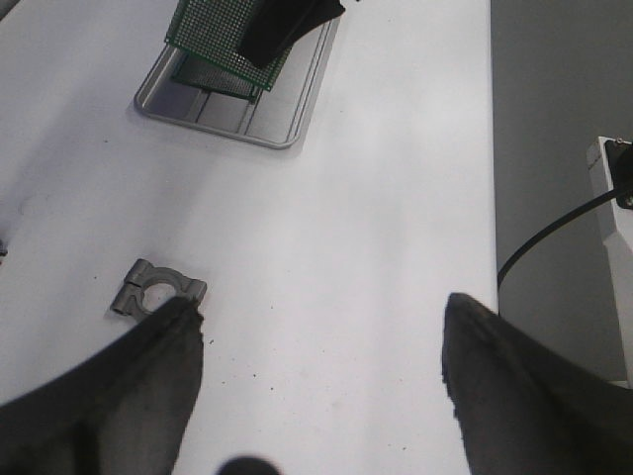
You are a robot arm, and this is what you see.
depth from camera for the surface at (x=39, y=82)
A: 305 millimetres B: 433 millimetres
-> B
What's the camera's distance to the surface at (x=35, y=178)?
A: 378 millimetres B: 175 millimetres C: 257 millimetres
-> A
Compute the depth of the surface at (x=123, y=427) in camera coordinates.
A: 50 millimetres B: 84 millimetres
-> B
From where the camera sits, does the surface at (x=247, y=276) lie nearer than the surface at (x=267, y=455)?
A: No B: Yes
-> A
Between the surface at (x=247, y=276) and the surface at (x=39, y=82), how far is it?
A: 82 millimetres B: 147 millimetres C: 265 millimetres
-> C
